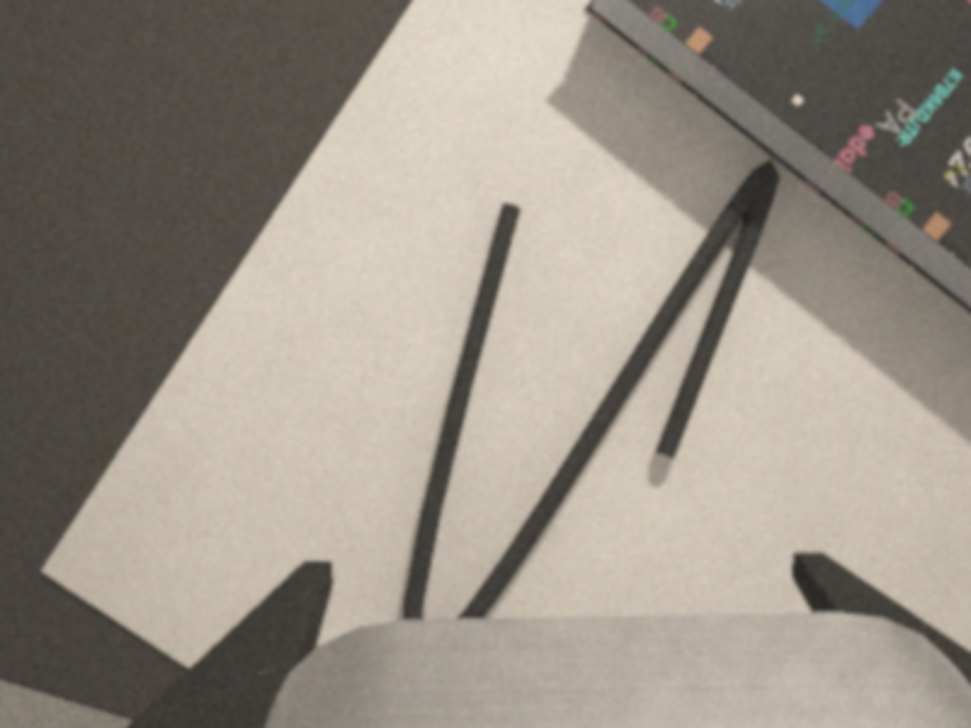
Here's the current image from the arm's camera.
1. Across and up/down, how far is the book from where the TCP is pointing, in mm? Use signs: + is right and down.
+113, -75
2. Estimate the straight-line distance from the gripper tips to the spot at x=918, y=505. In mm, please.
186
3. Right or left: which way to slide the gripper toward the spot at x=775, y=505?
right
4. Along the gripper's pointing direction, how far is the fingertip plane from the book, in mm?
155
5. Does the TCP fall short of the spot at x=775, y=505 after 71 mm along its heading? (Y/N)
Y
